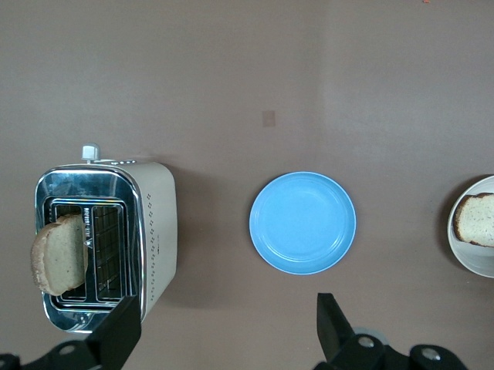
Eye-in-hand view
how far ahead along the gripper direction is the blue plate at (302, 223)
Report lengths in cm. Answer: Roughly 41.2 cm.
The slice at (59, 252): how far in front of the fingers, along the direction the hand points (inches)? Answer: Roughly 9.0 in.
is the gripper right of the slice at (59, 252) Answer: Yes.
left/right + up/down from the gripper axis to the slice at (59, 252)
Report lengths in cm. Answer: Left 24.4 cm, then down 4.3 cm.
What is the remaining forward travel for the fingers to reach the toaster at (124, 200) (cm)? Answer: Roughly 24.2 cm.
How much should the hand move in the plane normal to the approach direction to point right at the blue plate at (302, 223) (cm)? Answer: Right 11.3 cm, then down 4.1 cm.
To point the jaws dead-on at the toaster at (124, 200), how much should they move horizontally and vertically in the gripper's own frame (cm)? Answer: Left 15.9 cm, then up 2.5 cm.
